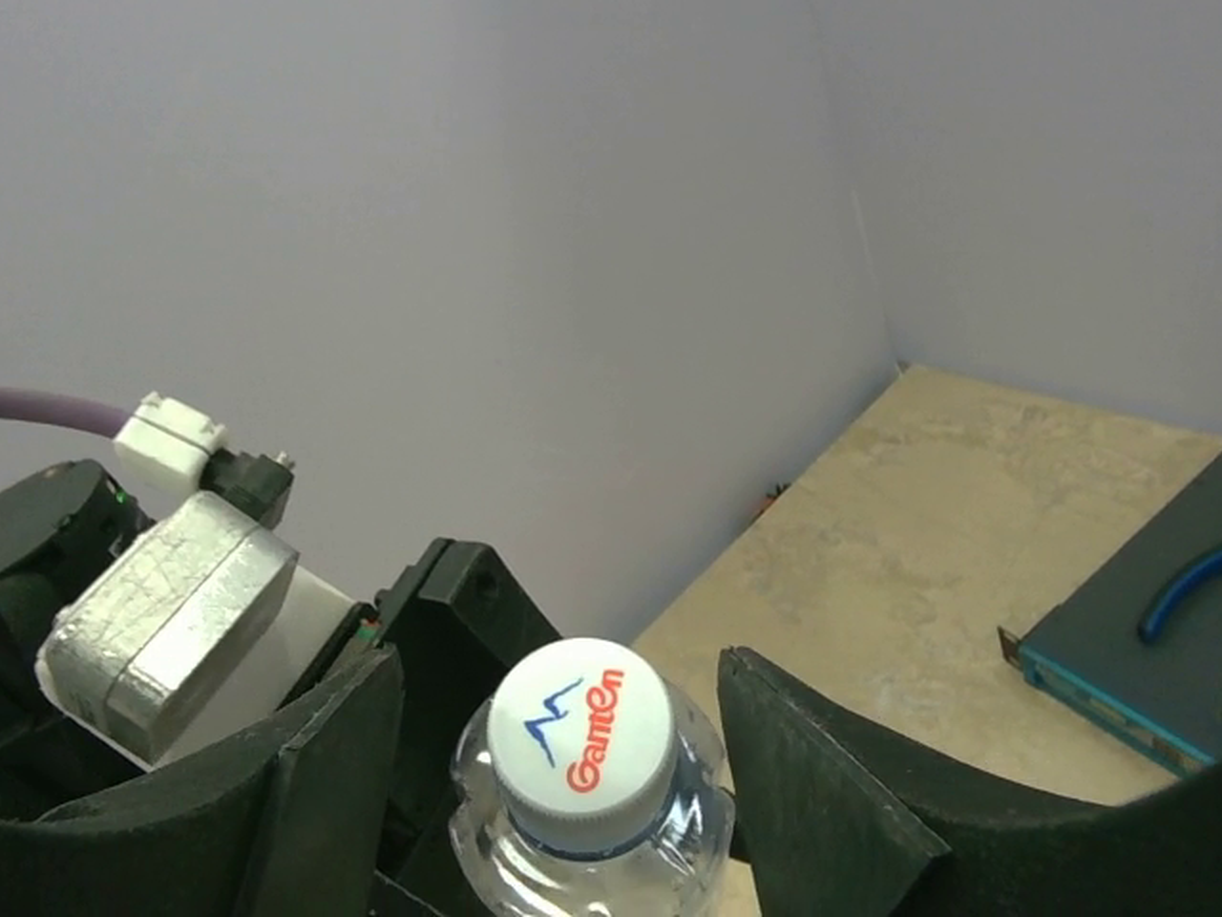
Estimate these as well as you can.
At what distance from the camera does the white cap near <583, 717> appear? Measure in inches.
About 5.5 inches
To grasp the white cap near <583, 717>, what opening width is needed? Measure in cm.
About 3.1 centimetres
